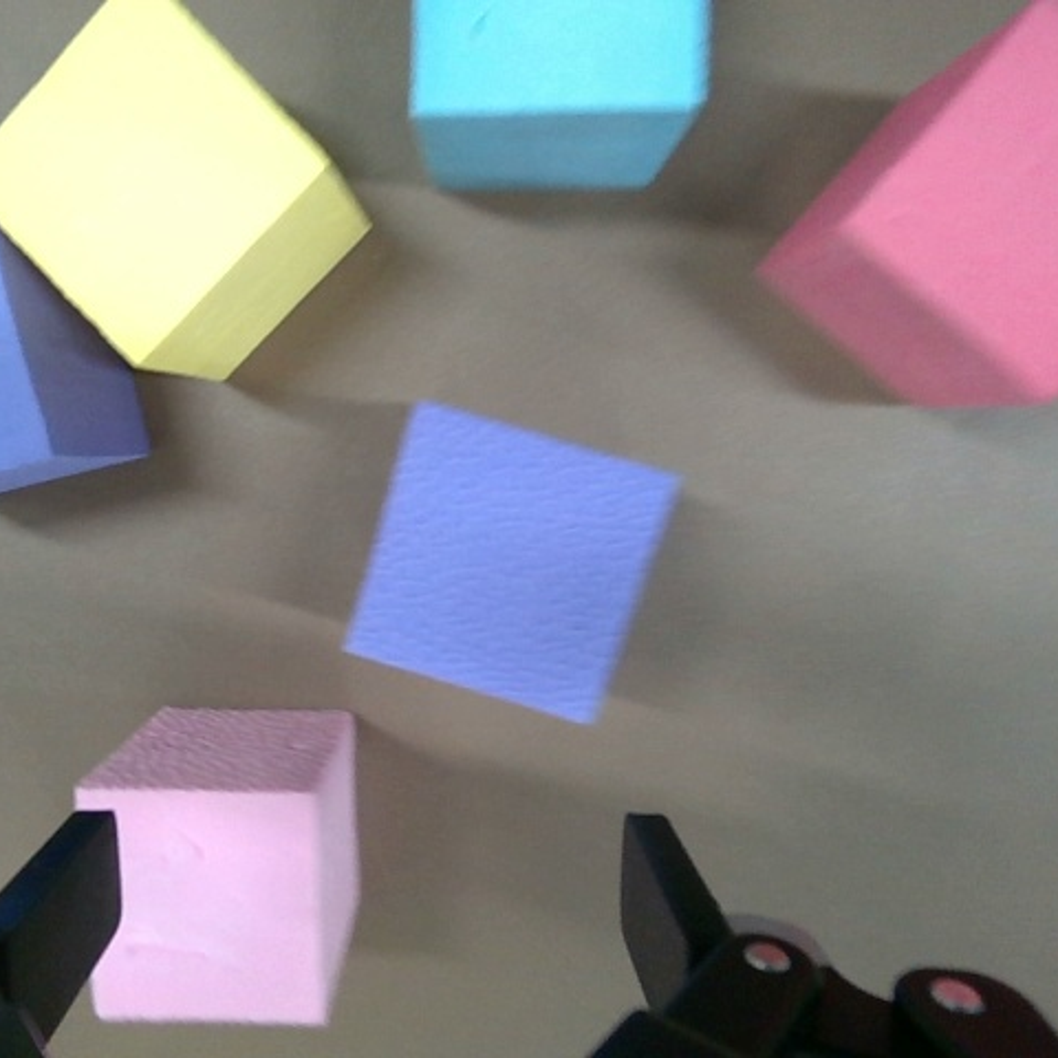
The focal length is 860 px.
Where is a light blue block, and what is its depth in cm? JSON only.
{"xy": [516, 545], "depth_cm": 19.2}
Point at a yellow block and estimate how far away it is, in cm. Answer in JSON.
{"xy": [148, 177], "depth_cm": 18.7}
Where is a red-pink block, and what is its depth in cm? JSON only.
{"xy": [957, 258], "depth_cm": 17.9}
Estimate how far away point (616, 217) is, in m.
0.239
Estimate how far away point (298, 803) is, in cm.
20.5
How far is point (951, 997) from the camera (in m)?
0.095
